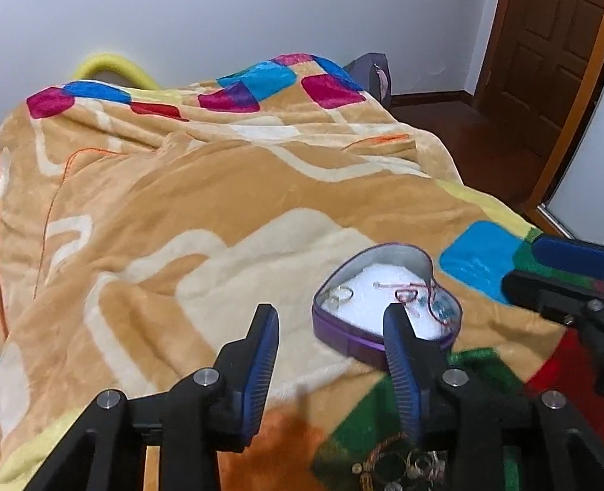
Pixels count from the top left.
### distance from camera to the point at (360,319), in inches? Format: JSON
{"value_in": 8.5}

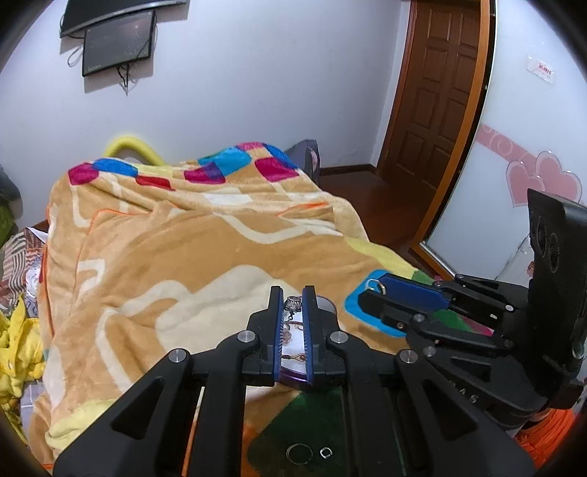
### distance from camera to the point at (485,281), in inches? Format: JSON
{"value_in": 5.2}

